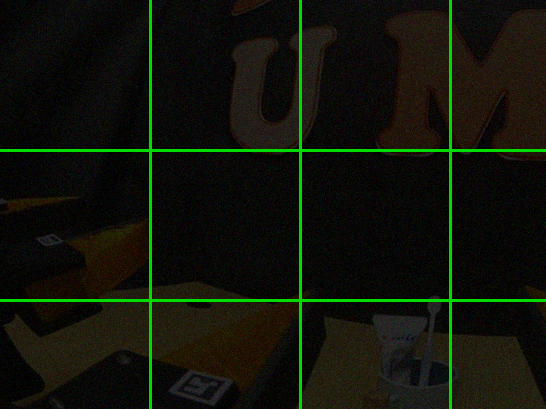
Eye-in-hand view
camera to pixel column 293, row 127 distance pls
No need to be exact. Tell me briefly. I'd say 781 millimetres.
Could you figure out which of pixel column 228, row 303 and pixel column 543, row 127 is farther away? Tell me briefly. The more distant is pixel column 228, row 303.
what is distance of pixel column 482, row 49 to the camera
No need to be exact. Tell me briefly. 517 millimetres or so.
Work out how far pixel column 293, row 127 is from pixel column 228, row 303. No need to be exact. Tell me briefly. About 459 millimetres.
